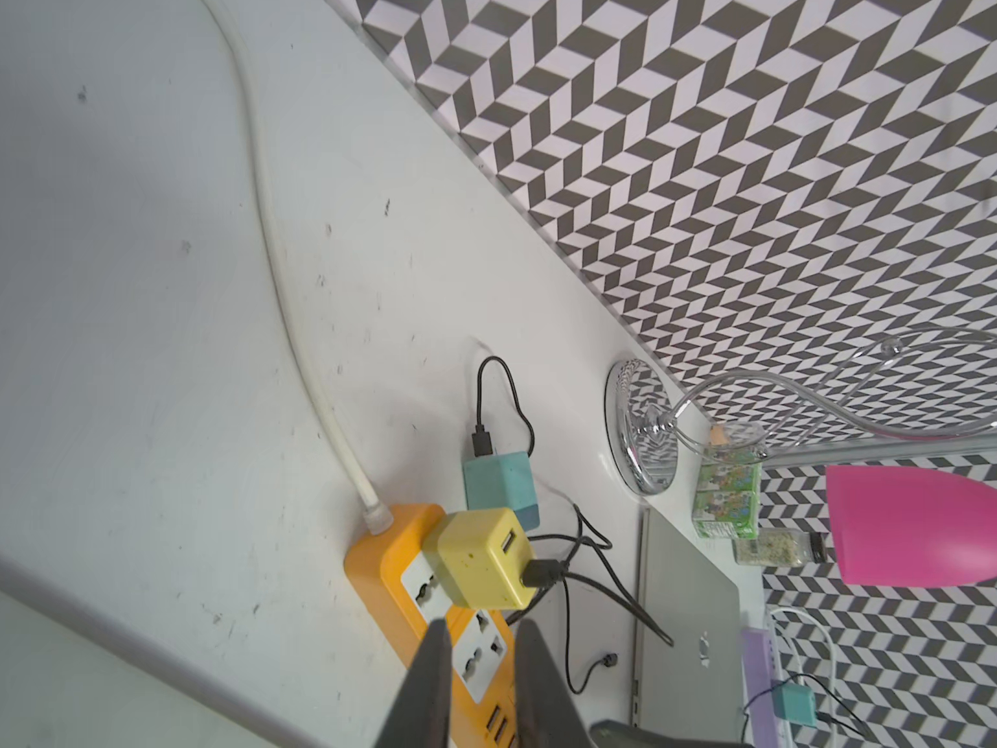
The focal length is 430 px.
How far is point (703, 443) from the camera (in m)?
0.658
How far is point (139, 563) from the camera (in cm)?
16.7
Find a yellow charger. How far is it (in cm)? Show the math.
Pixel: (479, 565)
Edges: (430, 564), (532, 556)
Size in the image = √((532 - 430)² + (564 - 556)²) = 102 px
Physical size ≈ 5.1 cm
Distance from the camera = focal length · physical size / size in the image = 430 · 5.1 / 102 = 21.5 cm
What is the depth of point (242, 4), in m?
0.263
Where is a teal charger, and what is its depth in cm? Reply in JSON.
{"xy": [499, 489], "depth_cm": 28.3}
